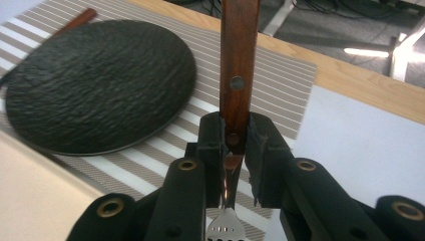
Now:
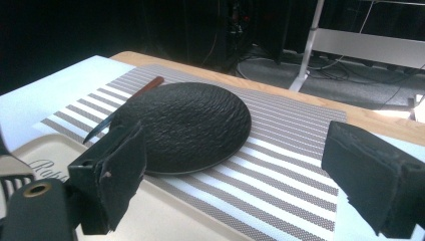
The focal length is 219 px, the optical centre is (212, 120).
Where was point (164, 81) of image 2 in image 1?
[98, 16]
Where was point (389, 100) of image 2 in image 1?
[372, 39]
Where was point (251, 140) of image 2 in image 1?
[195, 102]
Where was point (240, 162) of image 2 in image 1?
[177, 131]
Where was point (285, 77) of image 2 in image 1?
[268, 7]
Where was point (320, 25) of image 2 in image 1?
out of view
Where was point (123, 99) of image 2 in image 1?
[38, 41]
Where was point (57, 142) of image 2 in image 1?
out of view
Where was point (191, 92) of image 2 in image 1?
[128, 35]
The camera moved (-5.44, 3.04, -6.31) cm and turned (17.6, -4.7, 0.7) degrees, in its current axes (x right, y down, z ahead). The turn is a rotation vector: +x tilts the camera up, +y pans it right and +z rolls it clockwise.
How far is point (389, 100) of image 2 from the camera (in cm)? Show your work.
Same point in image 1: (372, 39)
Lens distortion: small
With the camera's turn undone = (372, 39) rotated by (-17.6, 4.7, -0.7) degrees = (389, 105)
Parallax in y = 105 - 100 = 5 px, too small to triangulate
Depth ≈ 146.4 cm
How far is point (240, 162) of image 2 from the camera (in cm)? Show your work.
Same point in image 1: (177, 131)
Lens distortion: small
With the camera's turn undone = (177, 131) rotated by (-17.6, 4.7, -0.7) degrees = (194, 202)
Parallax in x = 194 - 240 = -46 px
Pixels from centre = 194 - 212 = -18 px
Depth = (focal length * move right - pixels from centre * move ahead) / parallax = (219 * (-5.44) - (-18) * (-6.31)) / (-46) = (-1191.36 - 113.58) / (-46) = -1304.94 / (-46) = 28.4 cm
